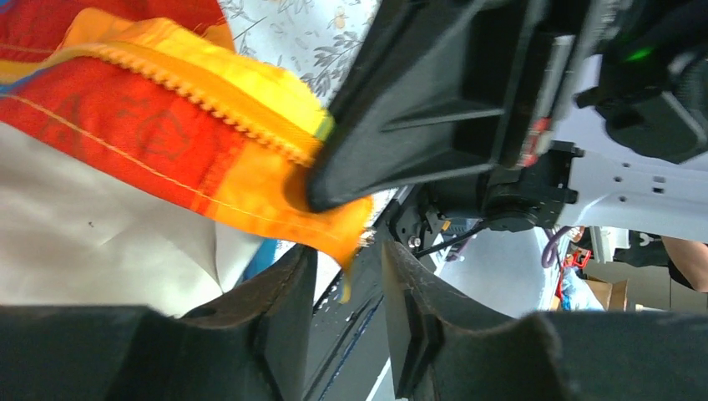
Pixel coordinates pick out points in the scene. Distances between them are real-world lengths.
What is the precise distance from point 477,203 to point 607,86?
0.206 meters

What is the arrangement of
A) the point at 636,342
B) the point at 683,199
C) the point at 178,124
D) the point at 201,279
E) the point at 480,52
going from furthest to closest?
the point at 683,199, the point at 201,279, the point at 480,52, the point at 178,124, the point at 636,342

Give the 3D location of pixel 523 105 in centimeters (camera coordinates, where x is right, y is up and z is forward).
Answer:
(6.0, 3.5, 12.7)

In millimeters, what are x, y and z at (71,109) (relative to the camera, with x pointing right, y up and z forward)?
(-70, 23, 88)

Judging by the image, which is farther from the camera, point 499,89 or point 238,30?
point 238,30

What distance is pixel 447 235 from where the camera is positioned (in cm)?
47.0

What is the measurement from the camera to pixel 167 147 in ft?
0.312

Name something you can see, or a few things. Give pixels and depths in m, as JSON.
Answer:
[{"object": "floral table", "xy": [310, 41], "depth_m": 0.303}, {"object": "zipper teeth", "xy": [209, 104], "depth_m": 0.095}, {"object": "jacket", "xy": [166, 126], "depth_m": 0.094}]

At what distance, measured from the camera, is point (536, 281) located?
2.450 feet

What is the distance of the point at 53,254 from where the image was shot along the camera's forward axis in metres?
0.179

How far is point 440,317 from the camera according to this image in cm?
6.9

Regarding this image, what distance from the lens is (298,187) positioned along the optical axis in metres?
0.114

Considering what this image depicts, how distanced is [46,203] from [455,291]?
0.657 feet

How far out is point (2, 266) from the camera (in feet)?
0.545

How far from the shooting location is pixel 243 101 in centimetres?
9.7

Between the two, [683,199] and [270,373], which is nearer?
[270,373]

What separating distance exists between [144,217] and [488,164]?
191mm

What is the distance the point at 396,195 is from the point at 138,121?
315mm
